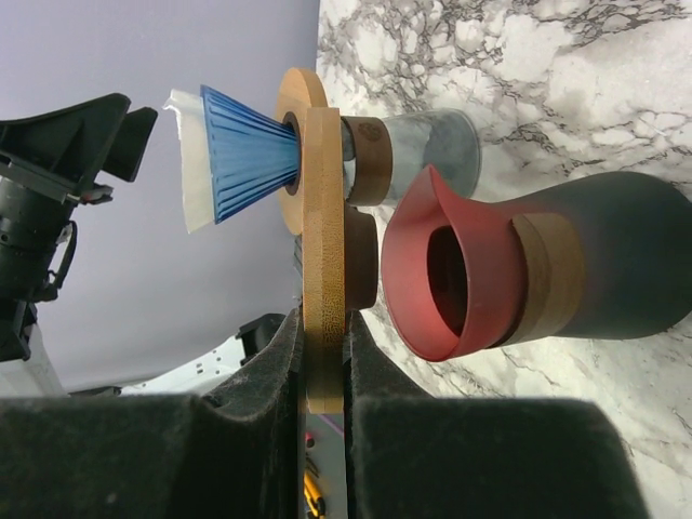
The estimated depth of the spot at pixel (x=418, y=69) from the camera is 40.3 centimeters.
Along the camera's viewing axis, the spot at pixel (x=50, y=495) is 2.9 centimeters out.
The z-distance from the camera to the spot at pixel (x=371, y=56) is 49.2 centimeters.
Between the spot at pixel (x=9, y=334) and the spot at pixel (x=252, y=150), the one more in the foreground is the spot at pixel (x=252, y=150).
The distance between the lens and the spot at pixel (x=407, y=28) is 41.5 centimeters.
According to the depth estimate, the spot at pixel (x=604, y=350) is 24.9 centimeters from the camera.
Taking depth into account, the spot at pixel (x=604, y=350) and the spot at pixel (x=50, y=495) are 28.1 centimeters apart.
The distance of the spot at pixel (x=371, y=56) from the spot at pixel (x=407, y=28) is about 8.4 centimeters.
